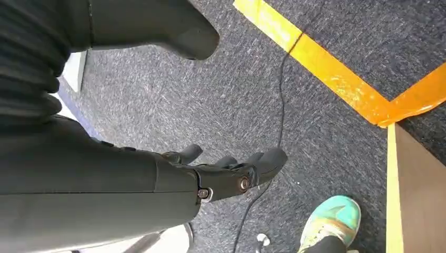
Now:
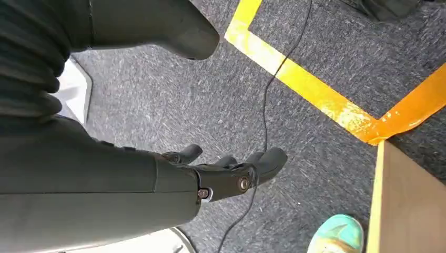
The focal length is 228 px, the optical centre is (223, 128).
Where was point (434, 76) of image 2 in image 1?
out of view
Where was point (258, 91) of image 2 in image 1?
[265, 66]
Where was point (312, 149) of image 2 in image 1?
[317, 129]
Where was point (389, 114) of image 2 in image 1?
[403, 96]
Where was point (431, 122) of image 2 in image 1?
[445, 106]
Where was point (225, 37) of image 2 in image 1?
[233, 4]
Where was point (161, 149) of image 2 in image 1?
[159, 123]
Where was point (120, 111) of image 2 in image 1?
[117, 81]
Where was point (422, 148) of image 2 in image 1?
[433, 133]
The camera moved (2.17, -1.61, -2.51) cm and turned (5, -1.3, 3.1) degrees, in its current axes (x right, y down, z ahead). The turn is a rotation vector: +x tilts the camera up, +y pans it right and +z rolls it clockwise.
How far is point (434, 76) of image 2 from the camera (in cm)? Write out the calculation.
In image 1: out of view, so can't triangulate
Depth ≈ 44.3 cm
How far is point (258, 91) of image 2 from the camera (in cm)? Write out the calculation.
In image 1: (265, 66)
Lens distortion: small
With the camera's turn undone = (265, 66) rotated by (-5, 1.3, -3.1) degrees = (267, 84)
Shift in x = 267 - 258 = 9 px, too small to triangulate
Depth ≈ 66.6 cm
